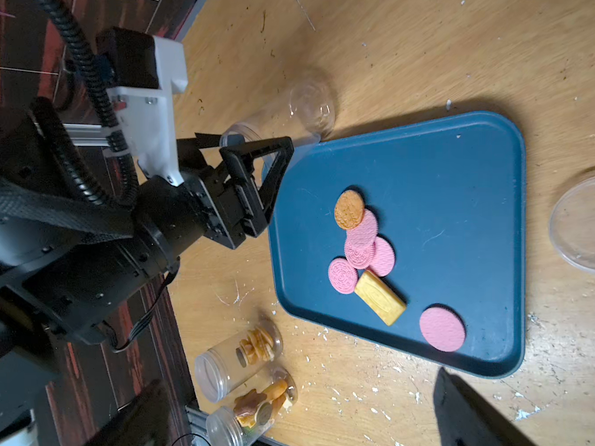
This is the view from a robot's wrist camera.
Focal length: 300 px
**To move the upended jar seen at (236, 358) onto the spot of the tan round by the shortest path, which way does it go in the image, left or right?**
right

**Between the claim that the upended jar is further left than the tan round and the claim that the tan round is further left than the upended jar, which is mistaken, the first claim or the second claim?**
the second claim

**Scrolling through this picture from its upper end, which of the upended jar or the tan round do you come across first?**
the tan round

